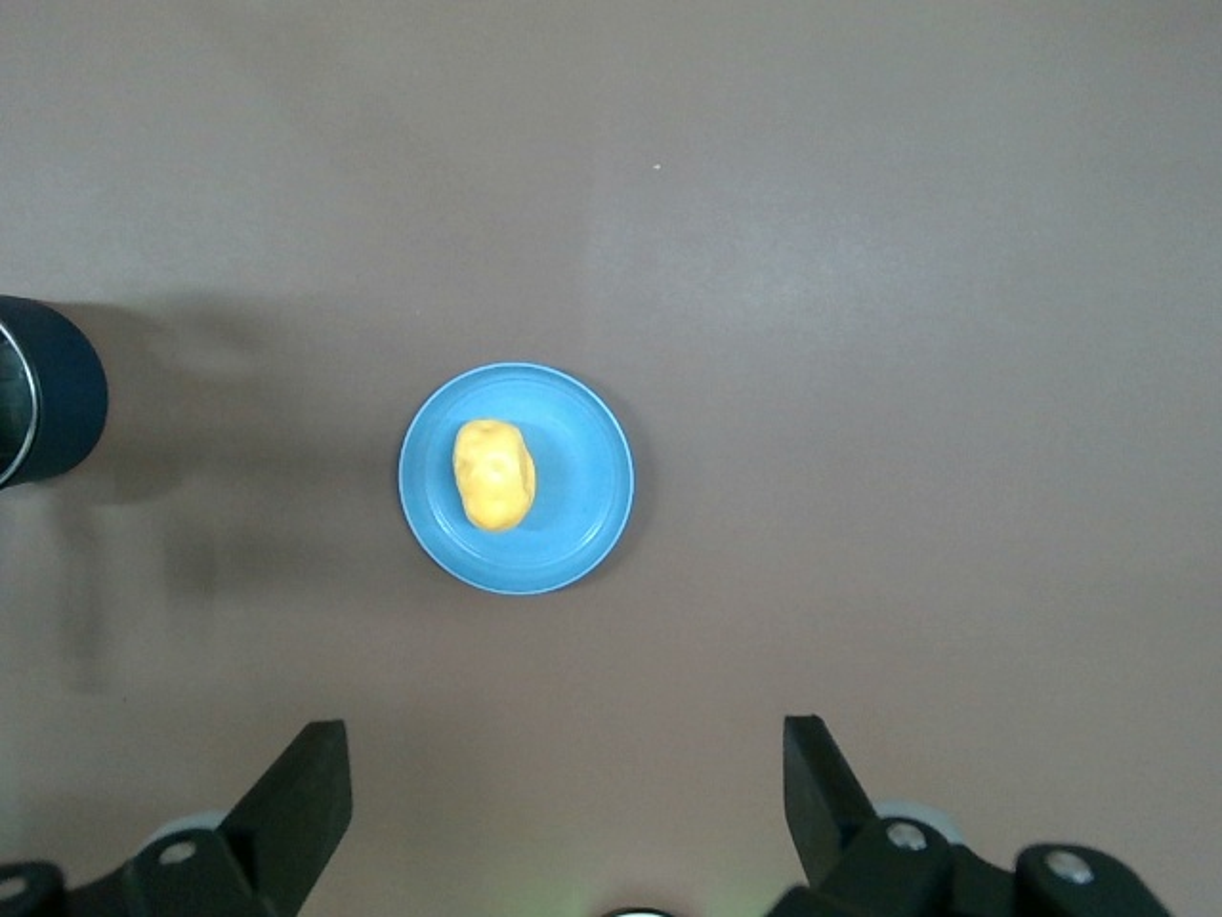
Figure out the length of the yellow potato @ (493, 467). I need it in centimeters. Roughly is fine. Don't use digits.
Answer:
nine centimetres
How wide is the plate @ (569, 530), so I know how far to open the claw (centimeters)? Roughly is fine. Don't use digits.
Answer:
twenty centimetres
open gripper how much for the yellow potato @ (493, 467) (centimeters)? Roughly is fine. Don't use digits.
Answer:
six centimetres
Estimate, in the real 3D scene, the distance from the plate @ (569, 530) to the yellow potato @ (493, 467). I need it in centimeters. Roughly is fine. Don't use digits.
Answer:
ten centimetres
